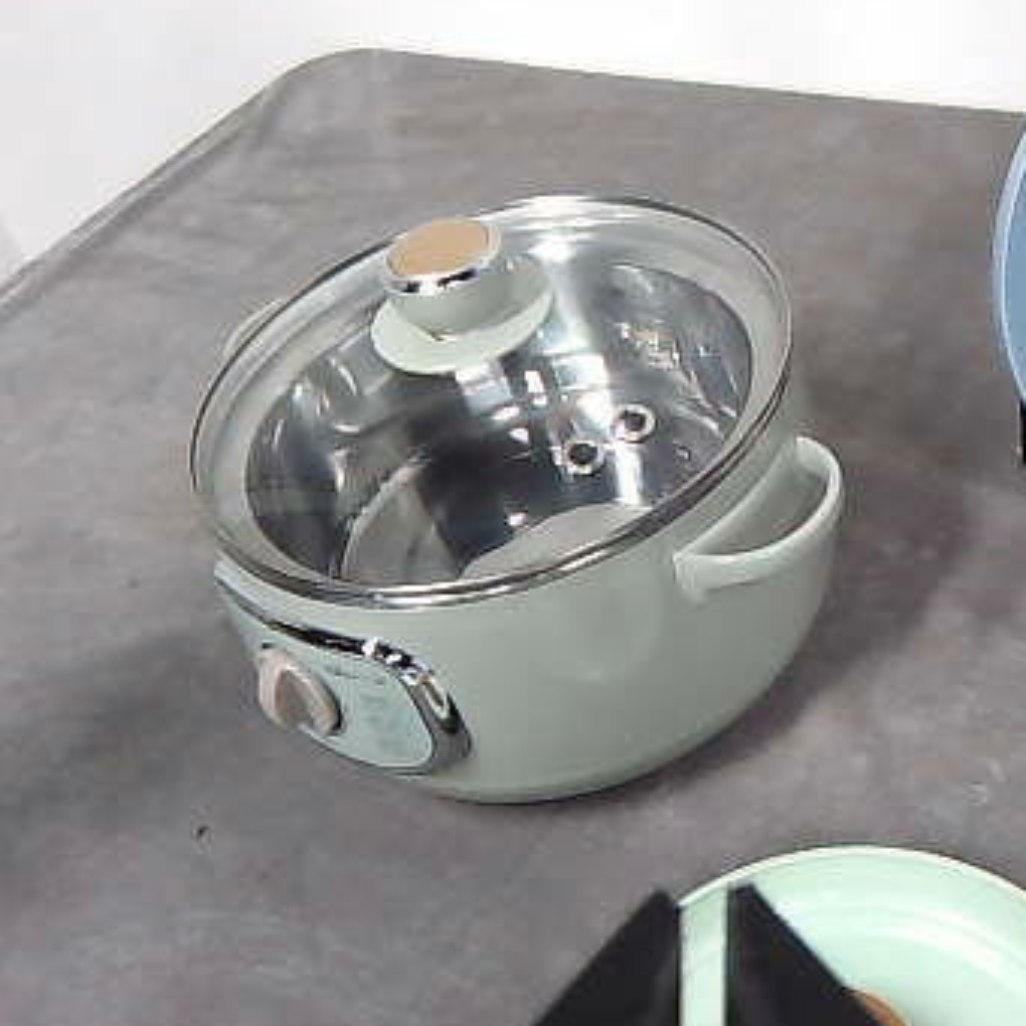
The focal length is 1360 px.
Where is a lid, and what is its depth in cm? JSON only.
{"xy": [375, 402], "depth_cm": 57.7}
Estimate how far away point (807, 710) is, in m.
0.56
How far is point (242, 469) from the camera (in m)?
0.53
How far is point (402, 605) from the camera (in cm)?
46.1
